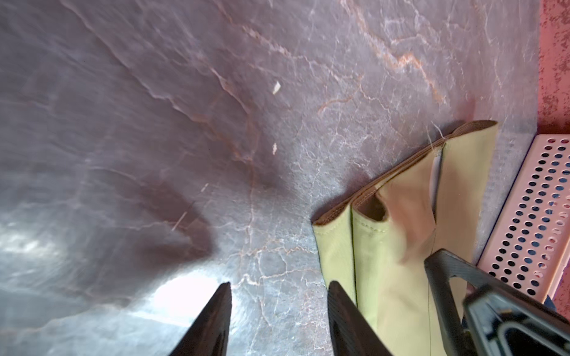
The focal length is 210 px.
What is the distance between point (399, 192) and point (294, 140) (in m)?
0.119

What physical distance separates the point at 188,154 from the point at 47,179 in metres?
0.045

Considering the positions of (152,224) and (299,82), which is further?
(299,82)

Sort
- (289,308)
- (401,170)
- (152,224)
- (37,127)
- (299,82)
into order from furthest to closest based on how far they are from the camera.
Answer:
1. (401,170)
2. (289,308)
3. (299,82)
4. (152,224)
5. (37,127)

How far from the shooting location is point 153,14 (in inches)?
2.89

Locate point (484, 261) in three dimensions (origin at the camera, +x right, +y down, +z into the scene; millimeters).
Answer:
(361, 141, 384)

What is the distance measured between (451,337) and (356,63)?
0.571ft

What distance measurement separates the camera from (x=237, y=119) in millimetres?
98

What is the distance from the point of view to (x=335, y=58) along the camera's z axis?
0.122 metres

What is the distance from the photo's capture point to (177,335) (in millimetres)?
105

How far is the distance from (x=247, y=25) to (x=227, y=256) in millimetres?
107

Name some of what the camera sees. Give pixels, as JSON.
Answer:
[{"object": "pink perforated basket", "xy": [528, 216]}]

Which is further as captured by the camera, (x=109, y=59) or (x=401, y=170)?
(x=401, y=170)

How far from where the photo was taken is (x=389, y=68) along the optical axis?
0.493ft

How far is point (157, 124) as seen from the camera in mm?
81

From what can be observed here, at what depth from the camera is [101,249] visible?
3.15 inches

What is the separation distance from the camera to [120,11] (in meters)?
0.069

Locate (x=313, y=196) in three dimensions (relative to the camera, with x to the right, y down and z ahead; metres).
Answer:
(0.019, 0.011, 0.136)
